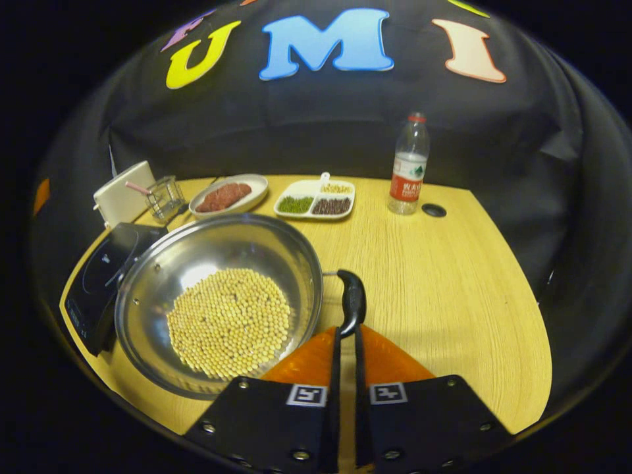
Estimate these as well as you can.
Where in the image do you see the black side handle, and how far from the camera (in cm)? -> (351,293), 16.2 centimeters
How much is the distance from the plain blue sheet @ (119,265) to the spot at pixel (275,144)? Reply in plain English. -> I can't see the plain blue sheet here.
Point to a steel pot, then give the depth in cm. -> (216,263), 29.9 centimeters
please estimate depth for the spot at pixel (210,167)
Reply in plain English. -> It's 65.0 centimeters away.
